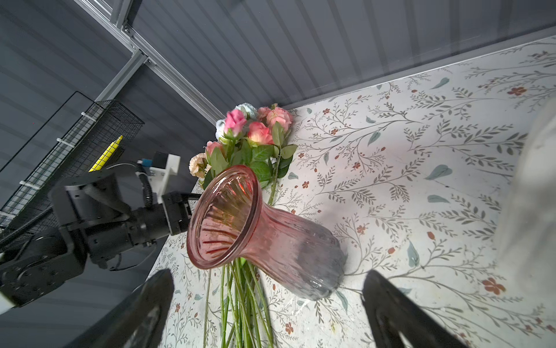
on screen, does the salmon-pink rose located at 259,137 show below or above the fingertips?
In the shot, the salmon-pink rose located at 259,137 is above the fingertips.
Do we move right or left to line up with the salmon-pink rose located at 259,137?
I'm going with left.
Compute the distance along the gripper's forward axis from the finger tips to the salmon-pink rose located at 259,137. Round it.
Approx. 41 centimetres.
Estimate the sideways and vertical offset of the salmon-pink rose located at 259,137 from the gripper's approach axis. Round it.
It's 2 centimetres to the left and 6 centimetres down in the gripper's frame.
